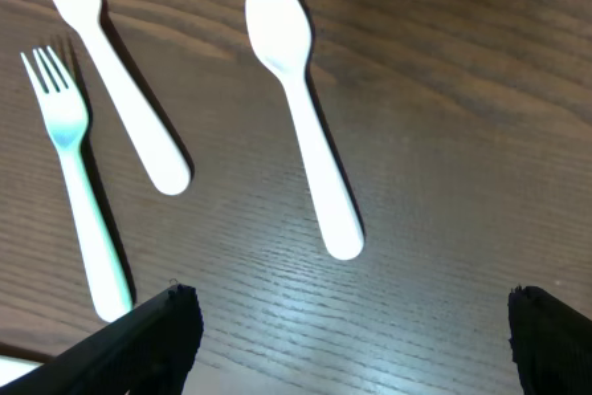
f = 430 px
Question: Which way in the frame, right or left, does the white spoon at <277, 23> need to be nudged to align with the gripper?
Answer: right

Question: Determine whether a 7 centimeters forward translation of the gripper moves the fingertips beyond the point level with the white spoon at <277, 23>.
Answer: no

